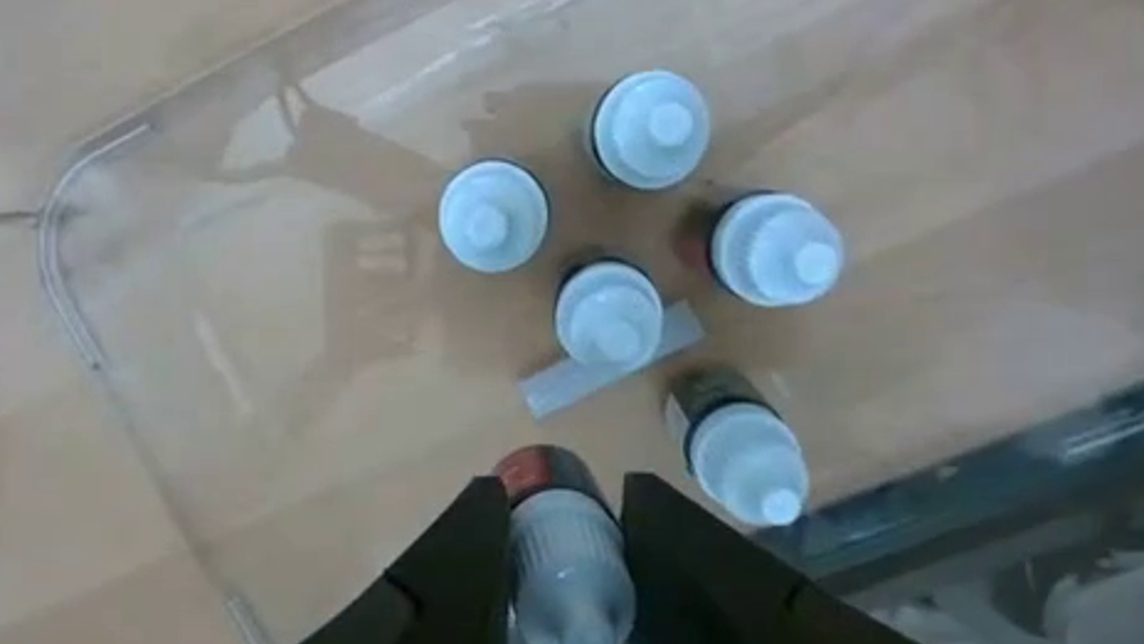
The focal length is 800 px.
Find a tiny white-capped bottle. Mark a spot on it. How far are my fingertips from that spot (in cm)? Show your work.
Where the fingertips would meet: pixel (537, 506), depth ~ 11.0 cm
Tiny white-capped bottle: pixel (491, 201), depth ~ 12.7 cm
Forward = object depth - fingertip depth = 12.7 - 11.0 = 1.7 cm
Right of the fingertips ~ -0.6 cm
Down from the fingertips ~ -4.5 cm
Straight-line distance = sqrt(forward**2 + right**2 + down**2) = sqrt(1.7**2 + (-0.6)**2 + (-4.5)**2) = 4.8 cm
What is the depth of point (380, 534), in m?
0.187
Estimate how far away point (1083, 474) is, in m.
0.168
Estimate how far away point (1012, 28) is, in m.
0.148
